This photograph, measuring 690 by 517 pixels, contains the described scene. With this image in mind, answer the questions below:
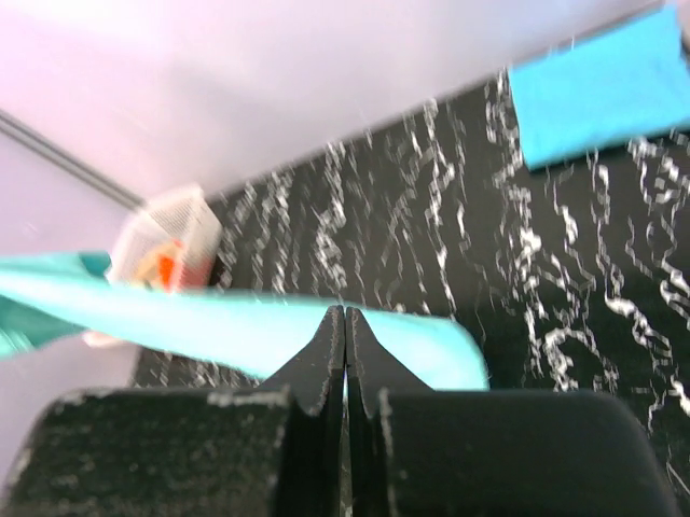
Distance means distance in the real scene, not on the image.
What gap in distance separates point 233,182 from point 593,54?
766mm

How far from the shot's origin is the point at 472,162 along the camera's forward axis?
0.69m

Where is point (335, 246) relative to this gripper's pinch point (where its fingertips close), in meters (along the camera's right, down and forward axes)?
(-0.023, -0.050, 0.616)

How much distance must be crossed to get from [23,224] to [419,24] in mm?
853

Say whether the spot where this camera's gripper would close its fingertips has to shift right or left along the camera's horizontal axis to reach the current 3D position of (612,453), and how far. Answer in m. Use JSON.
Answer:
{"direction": "right", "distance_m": 0.021}

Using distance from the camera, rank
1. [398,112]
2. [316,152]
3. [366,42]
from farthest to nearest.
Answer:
[316,152] > [398,112] > [366,42]

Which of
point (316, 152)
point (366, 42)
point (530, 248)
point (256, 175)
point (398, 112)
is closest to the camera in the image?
point (530, 248)

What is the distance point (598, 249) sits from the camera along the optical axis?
52.2 cm

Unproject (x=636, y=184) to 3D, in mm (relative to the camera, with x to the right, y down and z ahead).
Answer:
(366, -100, 532)

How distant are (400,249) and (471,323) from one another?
17.7cm

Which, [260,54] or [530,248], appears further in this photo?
[260,54]

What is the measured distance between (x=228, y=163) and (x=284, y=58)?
0.31 meters

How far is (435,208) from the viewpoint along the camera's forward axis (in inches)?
27.02

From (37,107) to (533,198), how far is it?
93.5 cm

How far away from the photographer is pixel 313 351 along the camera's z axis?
102 mm

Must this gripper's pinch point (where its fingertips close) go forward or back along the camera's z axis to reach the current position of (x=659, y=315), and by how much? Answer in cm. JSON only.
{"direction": "forward", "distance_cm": 30.8}

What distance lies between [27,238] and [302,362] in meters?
0.99

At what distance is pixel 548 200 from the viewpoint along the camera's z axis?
0.59 m

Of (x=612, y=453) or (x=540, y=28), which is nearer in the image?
(x=612, y=453)

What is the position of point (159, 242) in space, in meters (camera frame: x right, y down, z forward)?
(-0.480, -0.051, 1.060)

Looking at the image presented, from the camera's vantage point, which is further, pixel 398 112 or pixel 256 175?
pixel 256 175

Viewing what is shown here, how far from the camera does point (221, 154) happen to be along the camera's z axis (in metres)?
0.94

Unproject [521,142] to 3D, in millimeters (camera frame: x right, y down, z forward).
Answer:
(258, -181, 631)

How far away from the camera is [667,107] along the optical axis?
530 millimetres

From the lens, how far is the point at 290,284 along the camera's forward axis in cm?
78.2

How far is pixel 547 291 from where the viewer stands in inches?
20.97

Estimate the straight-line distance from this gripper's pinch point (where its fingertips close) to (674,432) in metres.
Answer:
0.44
